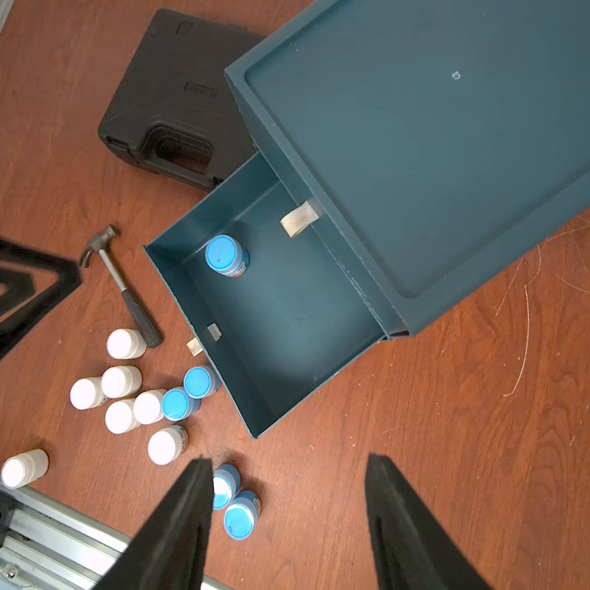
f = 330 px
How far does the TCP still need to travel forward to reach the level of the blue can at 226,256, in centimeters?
24.3 cm
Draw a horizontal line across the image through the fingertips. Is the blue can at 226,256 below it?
no
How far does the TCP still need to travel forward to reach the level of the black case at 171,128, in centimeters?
36.5 cm
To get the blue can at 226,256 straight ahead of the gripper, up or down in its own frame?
down
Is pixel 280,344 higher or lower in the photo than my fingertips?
higher
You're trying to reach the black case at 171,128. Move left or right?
left
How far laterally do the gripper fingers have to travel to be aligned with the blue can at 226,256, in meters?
left by 0.069 m
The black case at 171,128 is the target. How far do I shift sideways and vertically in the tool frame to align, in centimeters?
left by 14.8 cm and up by 7.4 cm
